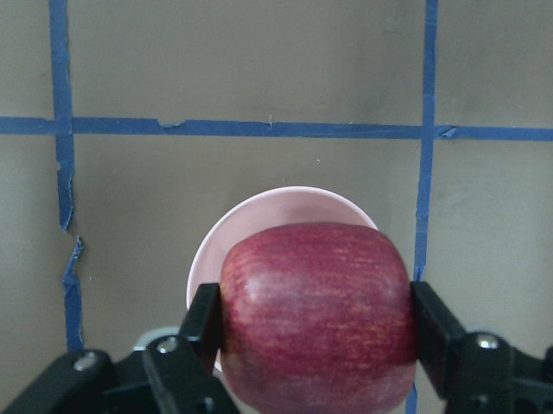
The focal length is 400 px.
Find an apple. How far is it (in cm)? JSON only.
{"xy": [314, 310], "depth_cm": 13.3}
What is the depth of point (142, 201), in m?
0.257
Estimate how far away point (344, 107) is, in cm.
27.8
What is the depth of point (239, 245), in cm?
16.1
